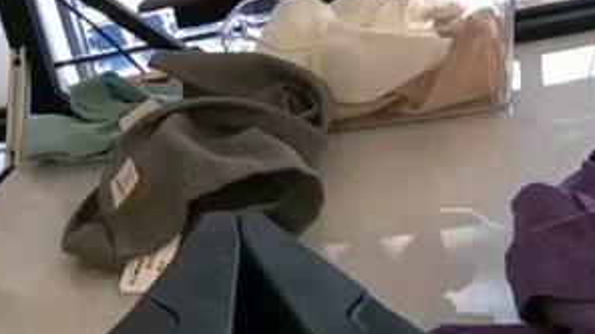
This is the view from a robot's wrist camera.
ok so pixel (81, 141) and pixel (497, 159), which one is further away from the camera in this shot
pixel (81, 141)
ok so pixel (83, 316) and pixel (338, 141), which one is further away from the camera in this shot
pixel (338, 141)
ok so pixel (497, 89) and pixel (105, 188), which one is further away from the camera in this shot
pixel (497, 89)
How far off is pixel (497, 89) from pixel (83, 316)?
14.8 inches
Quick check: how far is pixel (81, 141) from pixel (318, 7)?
10.3 inches
